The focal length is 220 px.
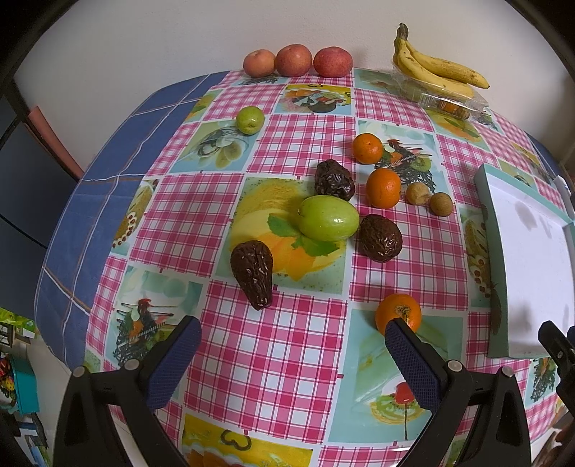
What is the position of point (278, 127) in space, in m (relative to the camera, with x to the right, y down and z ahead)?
(-0.018, -0.175, 0.273)

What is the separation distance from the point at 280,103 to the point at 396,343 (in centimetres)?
35.3

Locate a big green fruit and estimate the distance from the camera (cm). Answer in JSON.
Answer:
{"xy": [327, 217], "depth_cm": 17.1}

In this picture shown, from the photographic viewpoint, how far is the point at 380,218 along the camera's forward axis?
17.4 cm

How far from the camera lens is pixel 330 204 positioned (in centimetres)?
17.3

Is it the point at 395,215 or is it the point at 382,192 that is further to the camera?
the point at 395,215

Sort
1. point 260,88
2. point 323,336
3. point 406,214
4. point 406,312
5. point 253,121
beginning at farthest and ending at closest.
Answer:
1. point 260,88
2. point 253,121
3. point 406,214
4. point 323,336
5. point 406,312

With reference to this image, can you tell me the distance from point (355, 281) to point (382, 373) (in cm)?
8.3

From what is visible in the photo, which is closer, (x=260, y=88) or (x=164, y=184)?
(x=164, y=184)

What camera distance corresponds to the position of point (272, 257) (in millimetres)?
180

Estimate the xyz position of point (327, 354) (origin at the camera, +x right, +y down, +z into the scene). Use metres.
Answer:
(0.029, 0.080, 0.160)

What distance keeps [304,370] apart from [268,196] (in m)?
0.170

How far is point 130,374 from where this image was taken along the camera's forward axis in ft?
0.180

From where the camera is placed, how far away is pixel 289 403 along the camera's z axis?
145 millimetres

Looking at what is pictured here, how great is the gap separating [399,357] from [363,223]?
121 millimetres

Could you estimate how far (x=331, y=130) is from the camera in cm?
26.0

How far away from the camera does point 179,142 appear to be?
0.953 feet

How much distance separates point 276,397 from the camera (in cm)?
14.7
